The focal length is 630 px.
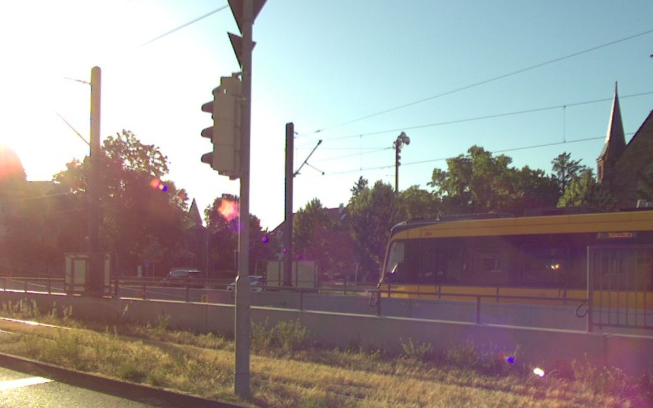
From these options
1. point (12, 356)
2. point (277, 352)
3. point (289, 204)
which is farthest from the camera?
point (289, 204)

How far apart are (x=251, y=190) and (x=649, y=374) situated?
5379mm

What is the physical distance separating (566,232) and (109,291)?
13.0 m

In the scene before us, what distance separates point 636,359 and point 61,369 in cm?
759

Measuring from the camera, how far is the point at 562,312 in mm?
16560

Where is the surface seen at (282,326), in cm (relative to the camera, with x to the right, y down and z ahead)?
(-87, 239, 1248)

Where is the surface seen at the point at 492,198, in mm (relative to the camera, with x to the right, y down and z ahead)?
(20758, -705, 78993)

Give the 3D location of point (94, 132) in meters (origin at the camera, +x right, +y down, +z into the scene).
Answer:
(-6.92, -2.05, 19.16)

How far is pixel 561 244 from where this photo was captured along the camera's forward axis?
59.4ft

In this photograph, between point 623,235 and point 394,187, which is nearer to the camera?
point 623,235

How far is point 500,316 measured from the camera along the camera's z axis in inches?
700

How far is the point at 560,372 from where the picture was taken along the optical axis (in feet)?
27.8

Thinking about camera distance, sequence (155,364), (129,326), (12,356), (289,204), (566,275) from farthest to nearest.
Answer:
1. (289,204)
2. (566,275)
3. (129,326)
4. (12,356)
5. (155,364)

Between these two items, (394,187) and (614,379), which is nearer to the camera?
(614,379)

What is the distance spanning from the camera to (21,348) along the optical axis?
10885mm

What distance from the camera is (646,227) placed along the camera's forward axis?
16.6m

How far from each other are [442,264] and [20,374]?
47.8ft

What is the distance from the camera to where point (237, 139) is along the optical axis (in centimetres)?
699

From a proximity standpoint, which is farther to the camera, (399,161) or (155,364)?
(399,161)

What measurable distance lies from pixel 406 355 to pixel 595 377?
3488mm

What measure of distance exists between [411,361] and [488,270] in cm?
1101

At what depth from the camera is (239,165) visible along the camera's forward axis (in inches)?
271

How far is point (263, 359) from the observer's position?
10.0 m
